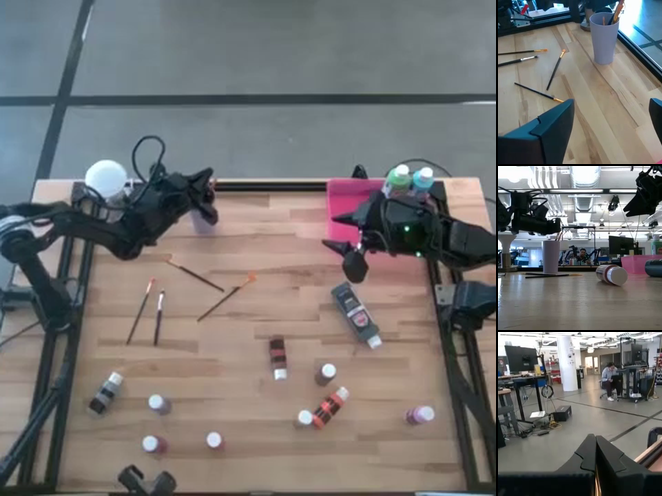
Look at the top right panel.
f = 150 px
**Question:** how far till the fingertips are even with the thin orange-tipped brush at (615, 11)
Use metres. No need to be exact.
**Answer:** 0.28 m

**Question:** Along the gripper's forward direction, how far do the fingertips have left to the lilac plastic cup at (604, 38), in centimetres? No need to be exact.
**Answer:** 30 cm

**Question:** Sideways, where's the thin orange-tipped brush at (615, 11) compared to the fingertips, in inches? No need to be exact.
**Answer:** right by 1 in

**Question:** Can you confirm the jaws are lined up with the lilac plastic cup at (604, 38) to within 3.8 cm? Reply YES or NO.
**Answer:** YES

